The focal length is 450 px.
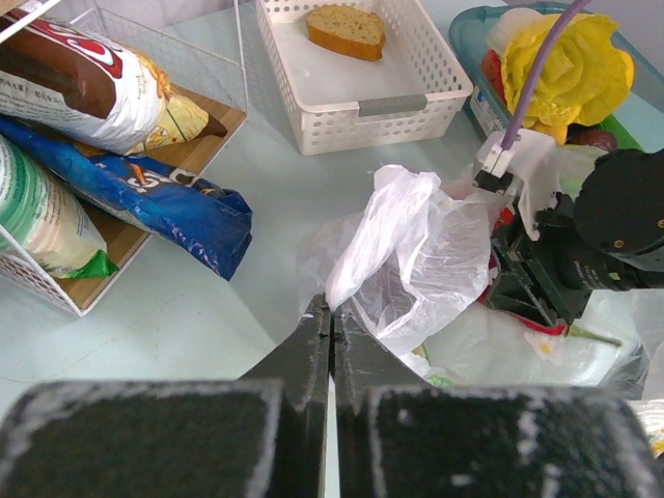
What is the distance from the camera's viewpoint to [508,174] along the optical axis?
1.024 ft

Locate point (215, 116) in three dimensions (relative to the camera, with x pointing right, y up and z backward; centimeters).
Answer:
(-14.1, 16.0, -54.0)

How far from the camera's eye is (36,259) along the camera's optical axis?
36.3 centimetres

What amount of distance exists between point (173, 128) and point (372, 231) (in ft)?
1.312

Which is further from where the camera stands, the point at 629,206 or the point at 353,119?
the point at 353,119

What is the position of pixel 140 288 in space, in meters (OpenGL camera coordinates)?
(-0.183, -0.038, -0.430)

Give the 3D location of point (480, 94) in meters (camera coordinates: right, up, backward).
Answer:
(0.178, 0.184, -0.529)

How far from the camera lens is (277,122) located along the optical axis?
55.9 cm

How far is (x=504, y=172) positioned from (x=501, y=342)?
19.7cm

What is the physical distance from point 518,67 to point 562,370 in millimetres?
321

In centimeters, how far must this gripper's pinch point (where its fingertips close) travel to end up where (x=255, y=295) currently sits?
30.1

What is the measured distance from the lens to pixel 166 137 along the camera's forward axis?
0.472m

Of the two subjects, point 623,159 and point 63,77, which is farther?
point 63,77

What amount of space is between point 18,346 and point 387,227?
1.309 feet

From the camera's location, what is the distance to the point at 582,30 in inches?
18.39

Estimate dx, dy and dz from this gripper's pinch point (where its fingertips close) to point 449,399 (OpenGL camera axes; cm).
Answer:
(0.8, 0.8, 11.6)

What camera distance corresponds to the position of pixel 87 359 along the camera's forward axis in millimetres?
392

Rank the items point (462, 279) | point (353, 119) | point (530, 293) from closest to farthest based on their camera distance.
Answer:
point (462, 279) → point (530, 293) → point (353, 119)

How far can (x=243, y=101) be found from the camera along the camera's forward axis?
22.51 inches

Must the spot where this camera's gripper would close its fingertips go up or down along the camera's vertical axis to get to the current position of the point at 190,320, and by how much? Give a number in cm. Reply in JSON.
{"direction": "down", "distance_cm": 4.7}

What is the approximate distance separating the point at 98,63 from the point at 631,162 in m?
0.351

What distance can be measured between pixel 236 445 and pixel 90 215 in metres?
0.466

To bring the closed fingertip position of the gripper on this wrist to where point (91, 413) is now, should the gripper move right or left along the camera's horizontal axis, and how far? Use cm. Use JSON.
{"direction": "left", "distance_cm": 1.9}

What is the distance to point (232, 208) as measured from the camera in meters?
0.425

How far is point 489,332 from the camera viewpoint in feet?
1.441

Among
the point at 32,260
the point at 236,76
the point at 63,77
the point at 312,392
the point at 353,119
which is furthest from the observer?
the point at 236,76

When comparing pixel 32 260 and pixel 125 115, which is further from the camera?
pixel 125 115
